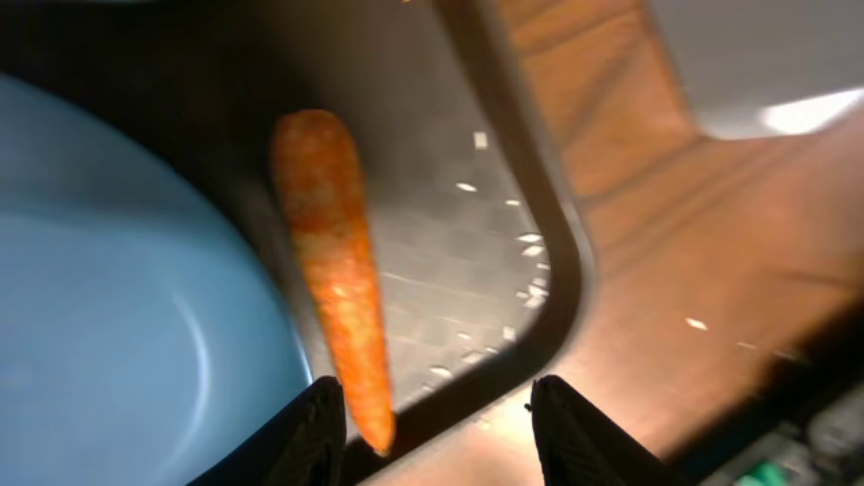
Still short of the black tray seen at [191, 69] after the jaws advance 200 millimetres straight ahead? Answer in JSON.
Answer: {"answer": false}
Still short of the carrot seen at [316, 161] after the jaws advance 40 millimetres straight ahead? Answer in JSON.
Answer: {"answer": true}
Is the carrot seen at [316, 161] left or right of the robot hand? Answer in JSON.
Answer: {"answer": "left"}
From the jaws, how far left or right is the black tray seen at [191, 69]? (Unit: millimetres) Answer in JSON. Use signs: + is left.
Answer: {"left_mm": 76}
